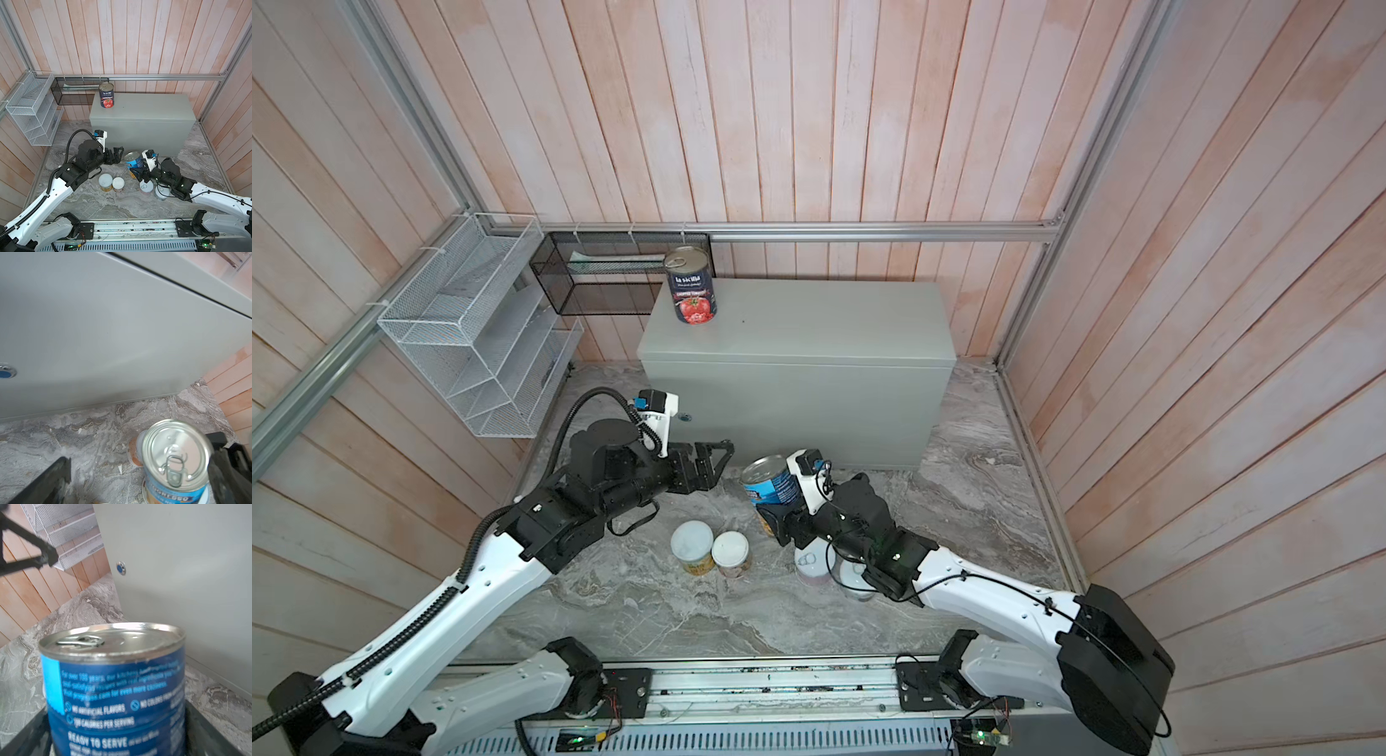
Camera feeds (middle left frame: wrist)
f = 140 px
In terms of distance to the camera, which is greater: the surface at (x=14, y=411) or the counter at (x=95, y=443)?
The counter at (x=95, y=443) is farther.
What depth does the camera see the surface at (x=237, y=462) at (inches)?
Depth: 7.5 inches.
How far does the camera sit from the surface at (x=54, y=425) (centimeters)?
Looks like 33.9 centimeters.
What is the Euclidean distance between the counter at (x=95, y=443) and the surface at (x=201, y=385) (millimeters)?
It comes to 547 millimeters.
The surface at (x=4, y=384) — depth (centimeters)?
I'd say 21.4 centimeters.
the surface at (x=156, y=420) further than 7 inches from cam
Yes.
